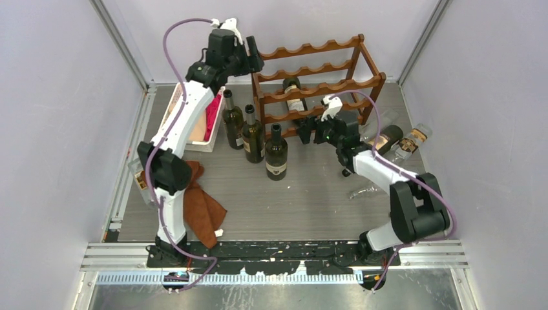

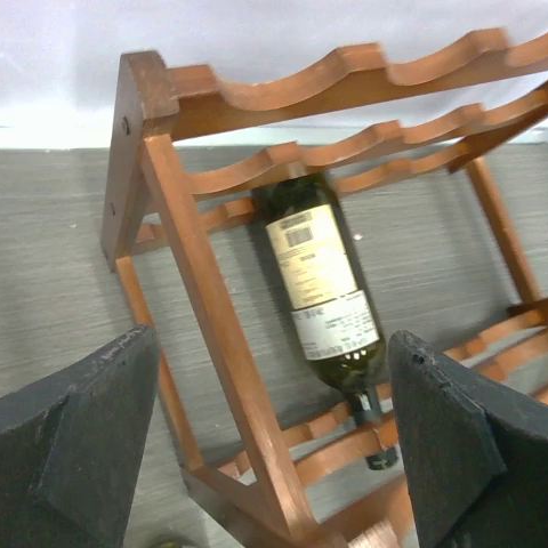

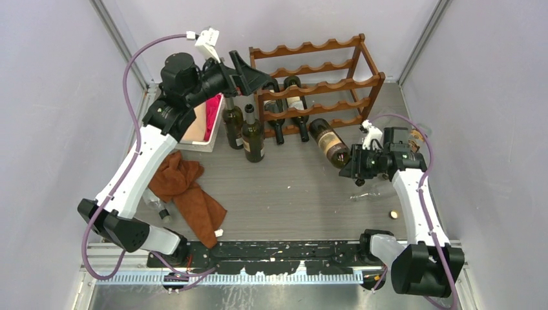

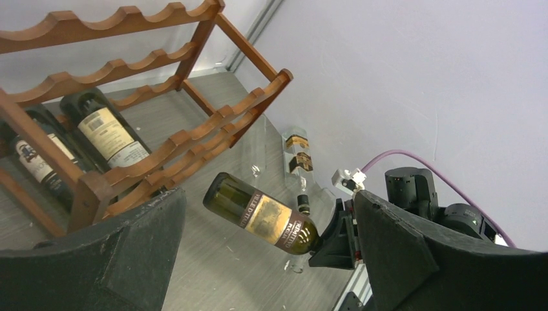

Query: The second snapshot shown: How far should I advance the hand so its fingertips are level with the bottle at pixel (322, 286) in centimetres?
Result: 17.7 centimetres.
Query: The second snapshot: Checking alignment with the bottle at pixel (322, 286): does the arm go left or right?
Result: Right.
